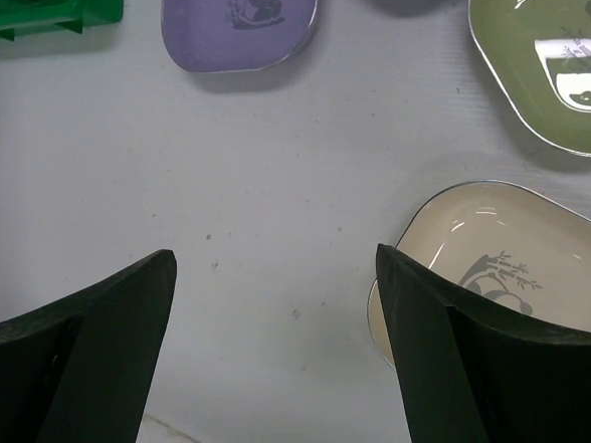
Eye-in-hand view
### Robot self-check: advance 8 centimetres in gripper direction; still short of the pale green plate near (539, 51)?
Yep.

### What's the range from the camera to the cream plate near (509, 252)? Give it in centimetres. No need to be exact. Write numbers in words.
Twenty-six centimetres.

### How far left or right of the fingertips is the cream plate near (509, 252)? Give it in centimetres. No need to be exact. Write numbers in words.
Fifteen centimetres to the right.

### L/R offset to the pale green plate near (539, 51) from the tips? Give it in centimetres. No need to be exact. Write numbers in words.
Sixteen centimetres to the right.

